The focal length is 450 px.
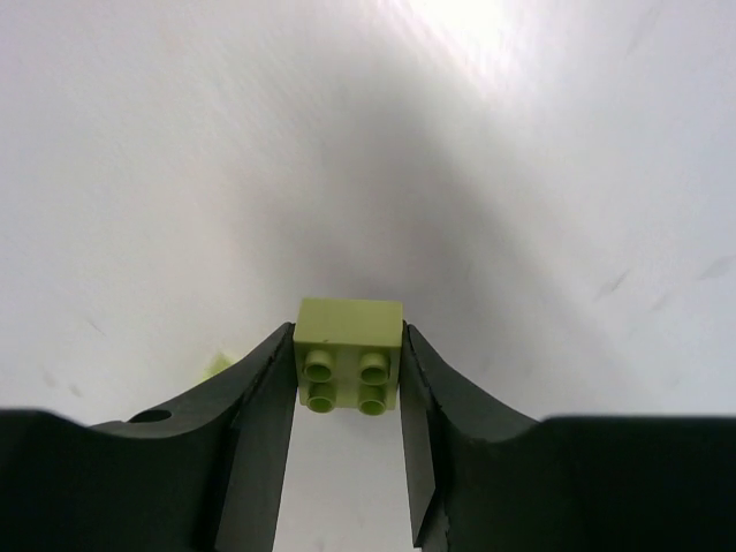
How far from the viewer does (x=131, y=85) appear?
19.4 cm

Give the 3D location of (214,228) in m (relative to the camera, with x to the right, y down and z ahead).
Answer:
(-0.073, -0.022, 0.216)

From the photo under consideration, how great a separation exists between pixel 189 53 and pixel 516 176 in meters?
0.146

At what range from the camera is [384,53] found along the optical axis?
7.05 inches

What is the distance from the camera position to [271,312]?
0.231m

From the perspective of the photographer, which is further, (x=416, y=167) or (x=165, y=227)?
(x=165, y=227)

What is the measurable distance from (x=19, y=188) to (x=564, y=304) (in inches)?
10.61

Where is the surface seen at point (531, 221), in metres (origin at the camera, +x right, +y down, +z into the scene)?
(0.072, -0.024, 0.198)

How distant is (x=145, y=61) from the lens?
7.47 inches

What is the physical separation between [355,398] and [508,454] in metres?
0.106

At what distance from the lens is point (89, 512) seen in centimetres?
4.1

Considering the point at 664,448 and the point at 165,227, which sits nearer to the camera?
the point at 664,448

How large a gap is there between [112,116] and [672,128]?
0.236m

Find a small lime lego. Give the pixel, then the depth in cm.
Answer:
(349,352), 13.0 cm

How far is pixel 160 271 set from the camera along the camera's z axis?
22.8 centimetres

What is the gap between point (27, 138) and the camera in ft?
0.685

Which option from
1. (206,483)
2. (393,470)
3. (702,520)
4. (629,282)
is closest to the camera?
(702,520)

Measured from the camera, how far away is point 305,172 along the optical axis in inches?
7.91
